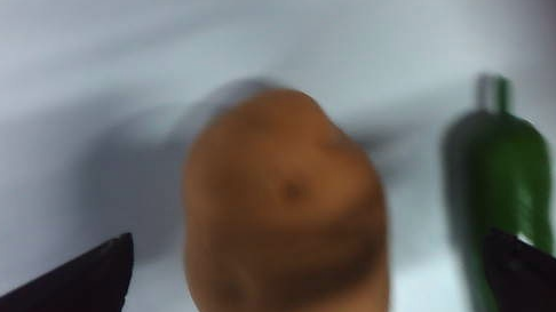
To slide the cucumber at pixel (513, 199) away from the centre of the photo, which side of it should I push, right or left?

left

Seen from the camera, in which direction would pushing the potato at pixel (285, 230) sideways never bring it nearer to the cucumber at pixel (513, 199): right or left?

left

